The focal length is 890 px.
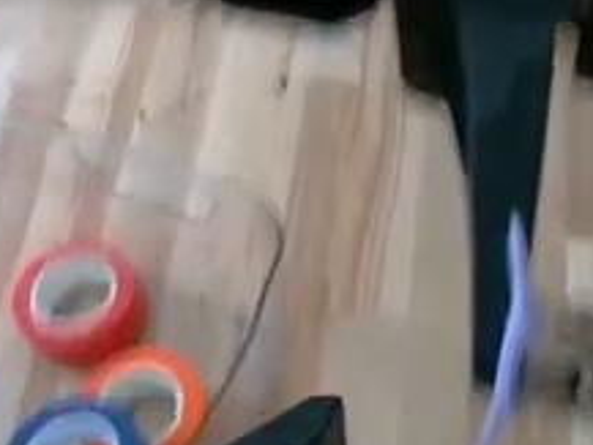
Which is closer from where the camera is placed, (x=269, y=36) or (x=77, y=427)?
(x=77, y=427)

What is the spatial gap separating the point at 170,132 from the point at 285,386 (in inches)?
7.56

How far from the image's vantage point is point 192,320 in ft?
1.64

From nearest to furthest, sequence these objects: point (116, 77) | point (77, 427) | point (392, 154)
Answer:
point (77, 427) < point (392, 154) < point (116, 77)

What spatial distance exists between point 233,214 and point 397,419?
16.2cm

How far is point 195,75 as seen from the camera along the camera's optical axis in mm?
607

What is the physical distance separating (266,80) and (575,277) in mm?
240

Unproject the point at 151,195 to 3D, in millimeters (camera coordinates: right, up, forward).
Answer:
(-81, 15, 553)

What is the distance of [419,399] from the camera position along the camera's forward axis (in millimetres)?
452

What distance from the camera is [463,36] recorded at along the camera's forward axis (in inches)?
5.53

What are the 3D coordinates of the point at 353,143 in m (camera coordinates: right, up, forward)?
(0.038, 0.048, 0.560)

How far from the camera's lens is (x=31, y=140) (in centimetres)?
58.9

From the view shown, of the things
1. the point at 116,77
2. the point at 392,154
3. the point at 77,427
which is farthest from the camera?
the point at 116,77

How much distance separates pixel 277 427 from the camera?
0.314ft

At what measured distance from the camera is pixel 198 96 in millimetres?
595

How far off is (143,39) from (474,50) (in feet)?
1.70

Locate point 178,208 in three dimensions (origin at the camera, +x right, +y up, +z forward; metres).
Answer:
(-0.065, 0.007, 0.545)

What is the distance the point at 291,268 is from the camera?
0.51 meters

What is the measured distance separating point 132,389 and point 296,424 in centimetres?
36.4

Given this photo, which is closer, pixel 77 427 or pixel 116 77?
pixel 77 427

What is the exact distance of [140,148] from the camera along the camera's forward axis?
575mm

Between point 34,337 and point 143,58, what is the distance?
0.22 metres
